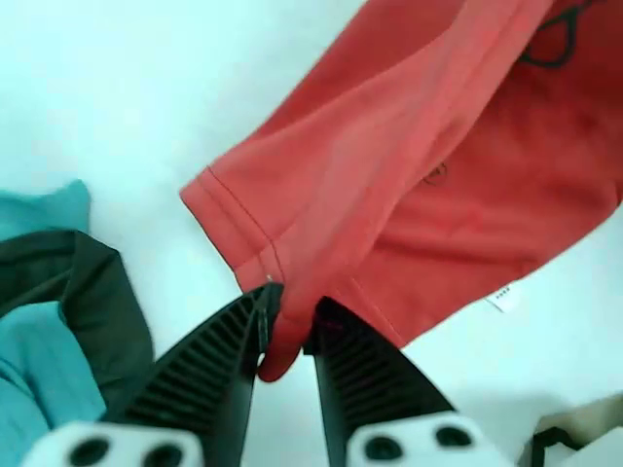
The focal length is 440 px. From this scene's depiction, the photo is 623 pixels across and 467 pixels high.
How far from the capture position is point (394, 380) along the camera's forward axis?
9.1cm

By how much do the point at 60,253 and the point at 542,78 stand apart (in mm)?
259

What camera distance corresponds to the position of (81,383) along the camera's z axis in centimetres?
26.7

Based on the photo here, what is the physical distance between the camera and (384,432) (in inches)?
2.99

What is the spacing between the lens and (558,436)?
0.837 feet

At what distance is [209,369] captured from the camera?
0.309ft

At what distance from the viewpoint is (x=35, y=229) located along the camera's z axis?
0.794 feet

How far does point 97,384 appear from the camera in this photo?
27.1cm

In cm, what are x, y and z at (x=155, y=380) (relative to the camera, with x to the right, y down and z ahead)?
(-3.1, 2.9, 8.9)

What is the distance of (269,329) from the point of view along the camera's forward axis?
0.121 metres

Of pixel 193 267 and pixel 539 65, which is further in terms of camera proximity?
pixel 193 267

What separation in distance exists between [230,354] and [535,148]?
0.571 feet

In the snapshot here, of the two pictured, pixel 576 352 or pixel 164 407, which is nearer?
pixel 164 407

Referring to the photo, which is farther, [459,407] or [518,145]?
[459,407]

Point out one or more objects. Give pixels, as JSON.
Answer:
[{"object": "red shirt", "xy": [420, 165]}]

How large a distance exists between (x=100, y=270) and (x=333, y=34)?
0.176 metres

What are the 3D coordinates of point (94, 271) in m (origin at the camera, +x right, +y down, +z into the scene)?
(-0.120, 0.021, 0.246)

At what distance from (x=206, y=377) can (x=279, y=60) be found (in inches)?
6.42
